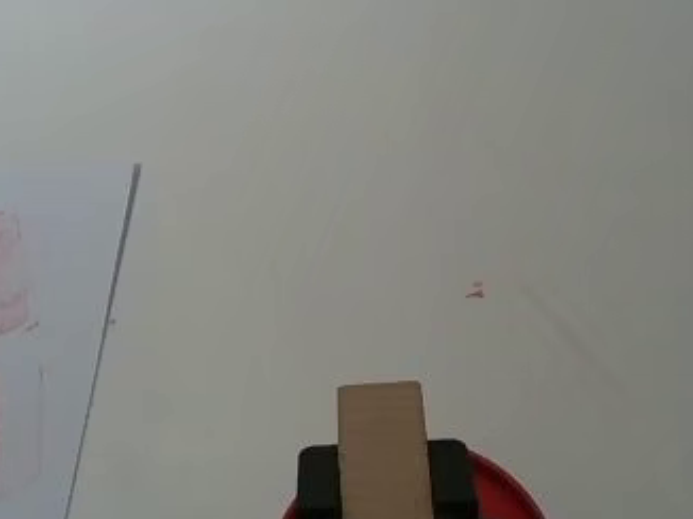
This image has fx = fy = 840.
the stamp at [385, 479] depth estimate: 162 mm
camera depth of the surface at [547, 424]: 217 mm
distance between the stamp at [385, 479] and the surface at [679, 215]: 143 mm
